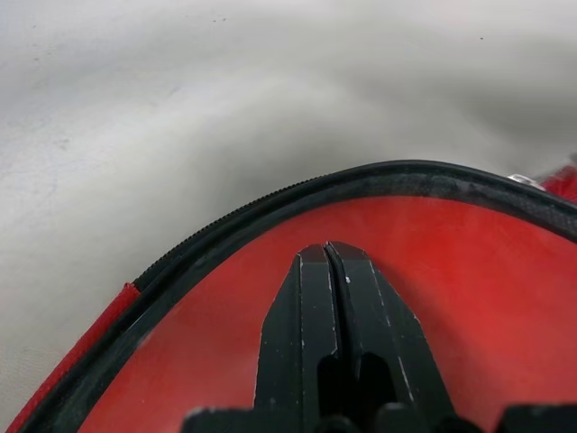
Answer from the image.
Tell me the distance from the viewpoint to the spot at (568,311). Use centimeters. Roughly 10.1 centimeters.
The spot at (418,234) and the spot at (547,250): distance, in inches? Roughly 1.6 inches.
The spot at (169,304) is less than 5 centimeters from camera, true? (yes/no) No
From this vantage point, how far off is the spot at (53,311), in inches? I'd estimate 4.6 inches.
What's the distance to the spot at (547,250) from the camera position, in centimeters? It's roughly 11.2 centimeters from the lens.
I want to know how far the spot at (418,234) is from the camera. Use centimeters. The depth is 11.4 centimeters.
